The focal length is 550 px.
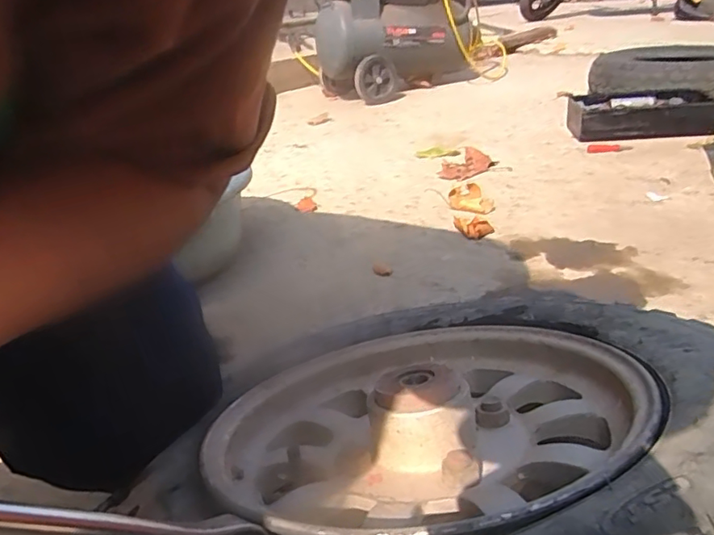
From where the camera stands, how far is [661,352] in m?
0.330

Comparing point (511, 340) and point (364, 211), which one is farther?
point (364, 211)

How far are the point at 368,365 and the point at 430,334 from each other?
0.060 meters

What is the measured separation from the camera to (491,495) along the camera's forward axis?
27.0cm

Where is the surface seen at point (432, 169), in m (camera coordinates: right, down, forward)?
(0.160, -0.202, 1.177)

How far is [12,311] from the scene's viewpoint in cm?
20.3

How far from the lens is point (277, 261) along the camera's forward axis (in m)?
0.918

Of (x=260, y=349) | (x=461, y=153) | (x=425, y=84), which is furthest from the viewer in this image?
(x=425, y=84)

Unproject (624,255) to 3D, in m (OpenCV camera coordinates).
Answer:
(0.383, -0.016, 0.786)

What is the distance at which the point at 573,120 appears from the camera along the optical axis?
1.325 meters

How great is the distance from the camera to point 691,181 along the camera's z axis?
1012 mm

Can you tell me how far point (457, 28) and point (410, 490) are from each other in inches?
72.79

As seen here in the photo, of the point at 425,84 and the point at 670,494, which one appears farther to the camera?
the point at 425,84

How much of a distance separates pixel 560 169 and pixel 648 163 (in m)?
0.168

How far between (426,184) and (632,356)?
32.22 inches

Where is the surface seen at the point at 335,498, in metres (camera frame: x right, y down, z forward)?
(-0.012, 0.132, 0.305)

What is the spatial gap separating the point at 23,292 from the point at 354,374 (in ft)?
0.976

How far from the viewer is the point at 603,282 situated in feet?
2.392

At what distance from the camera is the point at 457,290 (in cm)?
75.0

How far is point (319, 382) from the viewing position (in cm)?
46.4

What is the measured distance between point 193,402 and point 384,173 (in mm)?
842

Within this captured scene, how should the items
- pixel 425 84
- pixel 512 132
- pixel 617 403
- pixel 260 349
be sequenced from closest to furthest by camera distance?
pixel 617 403
pixel 260 349
pixel 512 132
pixel 425 84

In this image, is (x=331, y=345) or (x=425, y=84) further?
(x=425, y=84)
